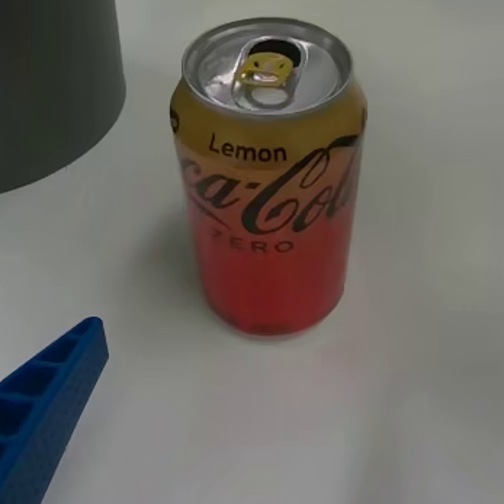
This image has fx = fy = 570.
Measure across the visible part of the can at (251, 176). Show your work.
Real size ≈ 6.1 cm
Edges: (182, 176), (358, 176)
Apparent size = 358 − 182 = 176 px
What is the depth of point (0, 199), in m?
0.302
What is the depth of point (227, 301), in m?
0.236
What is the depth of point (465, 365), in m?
0.246
